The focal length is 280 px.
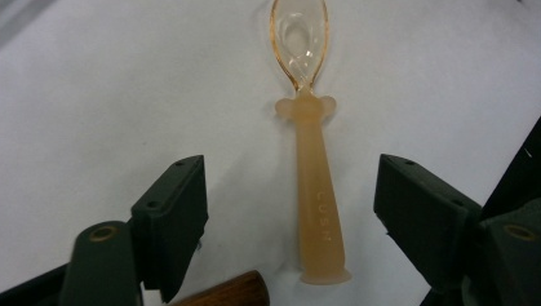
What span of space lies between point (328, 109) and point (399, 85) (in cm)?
4.1

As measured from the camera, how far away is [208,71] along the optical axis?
0.134m

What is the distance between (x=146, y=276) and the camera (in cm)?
6.7

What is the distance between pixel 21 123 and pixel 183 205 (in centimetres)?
10.3

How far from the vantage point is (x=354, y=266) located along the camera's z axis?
5.08 inches

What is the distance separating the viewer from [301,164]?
124 millimetres

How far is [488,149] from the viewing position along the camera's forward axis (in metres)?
0.143

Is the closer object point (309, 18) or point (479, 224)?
point (479, 224)

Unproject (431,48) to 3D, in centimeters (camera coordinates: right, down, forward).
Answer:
(8.6, -5.6, 14.8)

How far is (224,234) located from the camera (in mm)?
125

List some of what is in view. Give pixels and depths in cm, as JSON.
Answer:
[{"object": "spoon", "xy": [313, 186], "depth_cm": 11.9}]

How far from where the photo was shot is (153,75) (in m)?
0.131

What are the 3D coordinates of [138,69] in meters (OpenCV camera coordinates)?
(-0.062, -0.039, 0.131)

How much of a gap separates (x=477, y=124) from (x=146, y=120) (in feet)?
0.542

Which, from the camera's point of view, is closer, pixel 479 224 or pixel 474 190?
pixel 479 224

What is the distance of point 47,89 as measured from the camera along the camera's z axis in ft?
0.413

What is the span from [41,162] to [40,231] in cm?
3.0

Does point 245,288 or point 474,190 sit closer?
point 245,288
